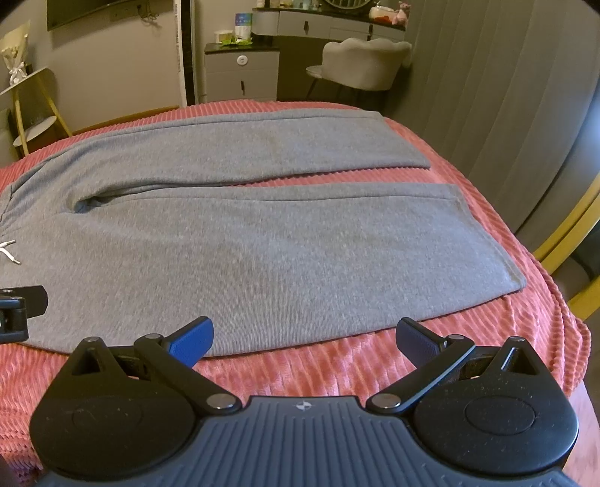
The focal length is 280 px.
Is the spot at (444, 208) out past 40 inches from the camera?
no
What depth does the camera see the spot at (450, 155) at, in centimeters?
115.0 centimeters
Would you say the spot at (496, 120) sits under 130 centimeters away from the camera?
yes
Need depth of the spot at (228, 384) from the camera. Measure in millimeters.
216 millimeters
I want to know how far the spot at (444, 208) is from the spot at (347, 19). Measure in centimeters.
136.3 centimeters
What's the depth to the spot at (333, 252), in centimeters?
30.1 centimeters
